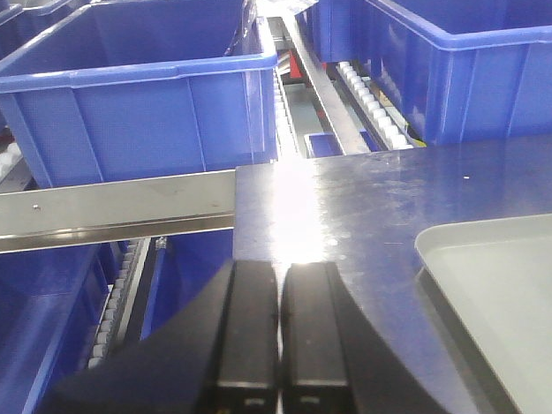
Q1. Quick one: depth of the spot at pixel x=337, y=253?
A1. 0.382 metres.

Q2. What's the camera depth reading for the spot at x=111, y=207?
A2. 0.605 metres.

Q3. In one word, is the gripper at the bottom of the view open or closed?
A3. Closed

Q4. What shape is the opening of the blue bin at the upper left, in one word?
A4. Rectangular

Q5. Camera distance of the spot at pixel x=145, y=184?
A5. 0.587 metres.

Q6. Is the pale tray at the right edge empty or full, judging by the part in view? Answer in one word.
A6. Empty

